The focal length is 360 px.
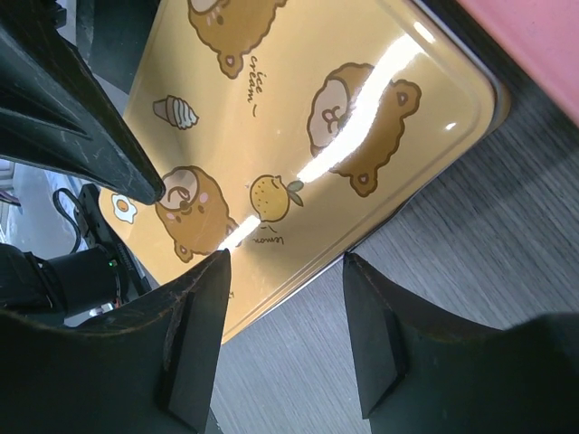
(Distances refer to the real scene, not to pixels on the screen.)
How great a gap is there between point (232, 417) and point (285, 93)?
0.29 meters

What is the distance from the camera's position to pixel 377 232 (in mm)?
183

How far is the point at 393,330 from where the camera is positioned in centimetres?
7.6

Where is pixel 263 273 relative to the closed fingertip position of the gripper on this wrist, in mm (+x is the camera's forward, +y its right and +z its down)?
(10, -9, 8)

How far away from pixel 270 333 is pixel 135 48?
0.20m

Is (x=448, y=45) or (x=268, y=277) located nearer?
(x=448, y=45)

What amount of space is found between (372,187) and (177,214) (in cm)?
10.2

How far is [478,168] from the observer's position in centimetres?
14.7

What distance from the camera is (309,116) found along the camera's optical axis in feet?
0.40

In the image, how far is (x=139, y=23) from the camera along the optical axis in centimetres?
15.4

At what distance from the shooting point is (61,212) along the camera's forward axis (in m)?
0.45

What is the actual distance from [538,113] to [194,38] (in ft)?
0.43

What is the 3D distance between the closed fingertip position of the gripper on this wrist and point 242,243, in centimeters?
2.3

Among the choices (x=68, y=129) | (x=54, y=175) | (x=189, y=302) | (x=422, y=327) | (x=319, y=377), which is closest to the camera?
(x=422, y=327)

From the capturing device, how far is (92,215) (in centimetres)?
40.1

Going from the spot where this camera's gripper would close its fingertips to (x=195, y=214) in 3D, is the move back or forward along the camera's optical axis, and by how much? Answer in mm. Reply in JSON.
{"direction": "forward", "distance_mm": 20}

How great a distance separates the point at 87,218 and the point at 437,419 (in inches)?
17.27

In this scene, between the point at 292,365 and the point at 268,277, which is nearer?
the point at 268,277

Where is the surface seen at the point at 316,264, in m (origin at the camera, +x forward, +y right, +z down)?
(0.143, 0.010, 0.019)

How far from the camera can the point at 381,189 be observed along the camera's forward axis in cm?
11.6

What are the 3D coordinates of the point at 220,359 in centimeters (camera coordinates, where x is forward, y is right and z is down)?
(30.4, -6.1, 12.3)

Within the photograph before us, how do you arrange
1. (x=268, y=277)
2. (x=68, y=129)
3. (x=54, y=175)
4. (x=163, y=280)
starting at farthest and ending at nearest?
(x=54, y=175)
(x=163, y=280)
(x=268, y=277)
(x=68, y=129)

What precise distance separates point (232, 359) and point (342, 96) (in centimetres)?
24.8

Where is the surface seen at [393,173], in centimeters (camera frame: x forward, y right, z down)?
(11.2, 3.2, -1.4)

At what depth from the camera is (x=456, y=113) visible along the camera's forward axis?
0.10 metres

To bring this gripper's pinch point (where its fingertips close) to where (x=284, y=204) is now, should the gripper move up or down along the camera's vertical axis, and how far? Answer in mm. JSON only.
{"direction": "up", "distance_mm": 23}

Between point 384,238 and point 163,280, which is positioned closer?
point 384,238
